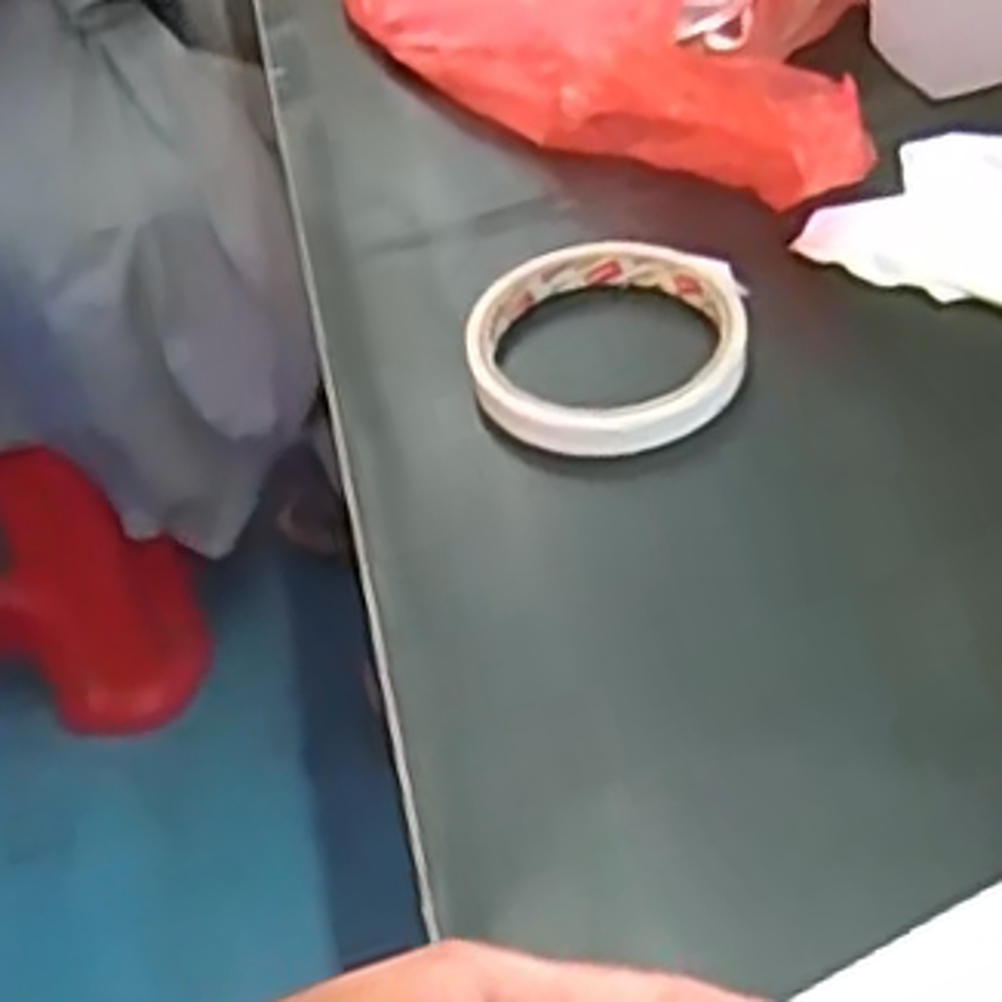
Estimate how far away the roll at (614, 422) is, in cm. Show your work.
Opposite edges: (464, 351), (748, 351)
Actual span ≈ 9.2 cm
Apparent span = 748 - 464 = 284 px
Focal length ≈ 1730 px
Depth = focal length * actual span / apparent span = 1730 * 9.2 / 284 = 56.0 cm
